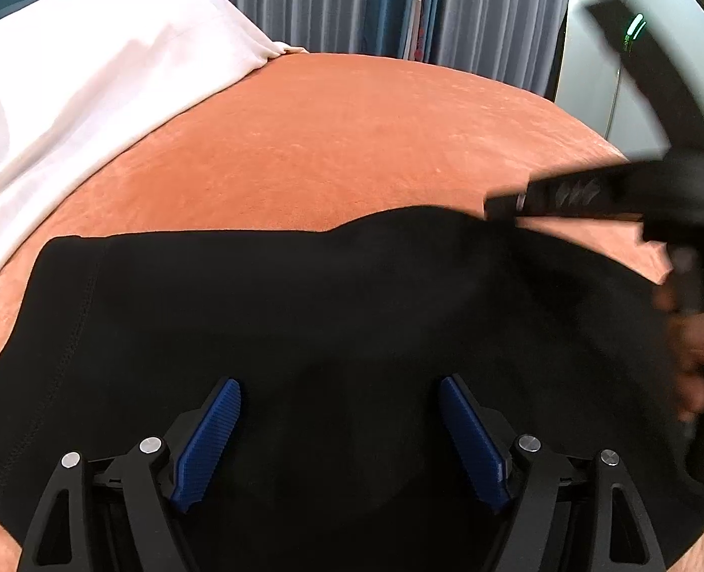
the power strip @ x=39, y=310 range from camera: no power strip visible
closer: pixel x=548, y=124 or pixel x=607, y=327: pixel x=607, y=327
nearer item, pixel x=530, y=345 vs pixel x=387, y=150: pixel x=530, y=345
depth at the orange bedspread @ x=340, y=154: 27.3 centimetres
